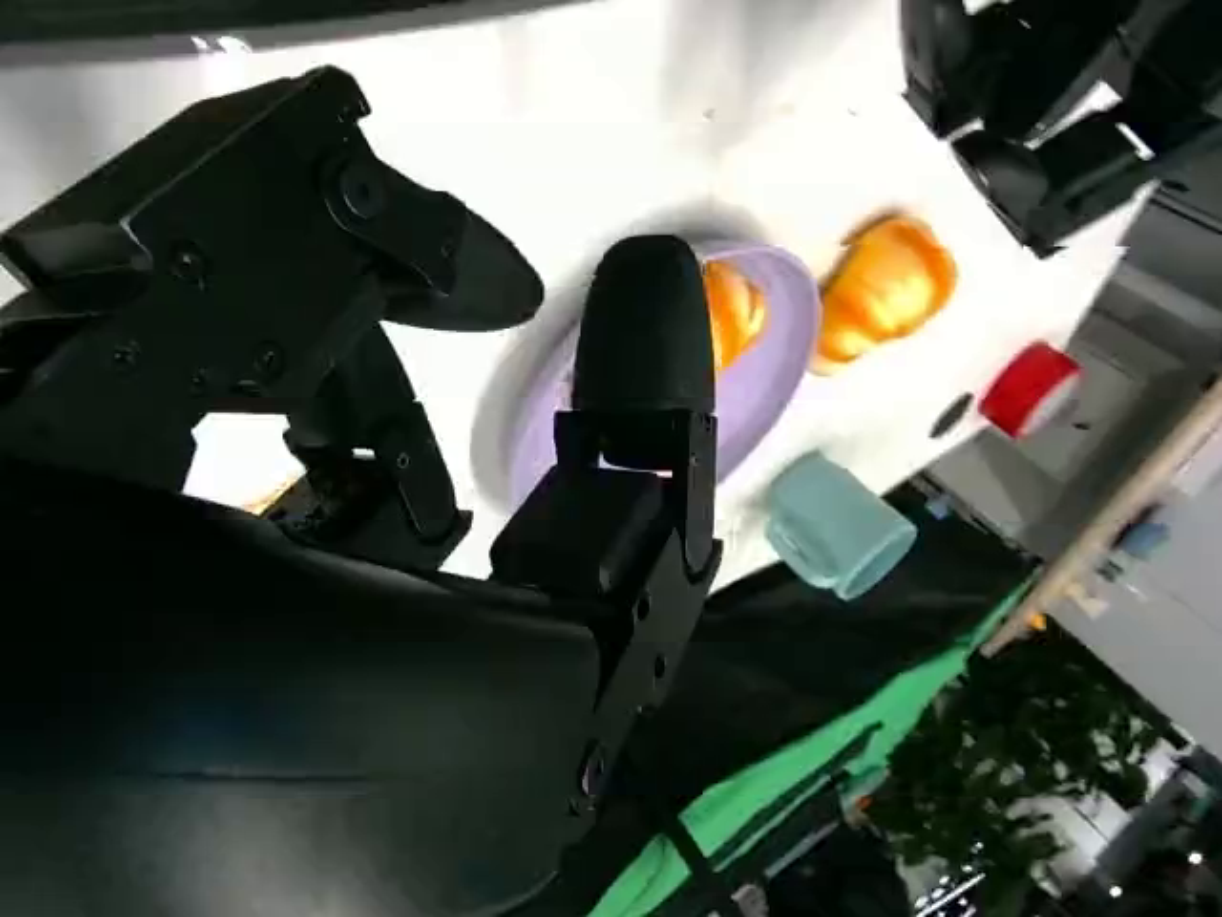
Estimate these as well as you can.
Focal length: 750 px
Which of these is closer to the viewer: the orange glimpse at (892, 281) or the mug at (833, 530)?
The orange glimpse is nearer the lens.

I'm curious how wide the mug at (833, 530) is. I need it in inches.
I'd estimate 4.4 in.

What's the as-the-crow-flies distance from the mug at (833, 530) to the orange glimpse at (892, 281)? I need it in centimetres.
My estimate is 19.8 cm.

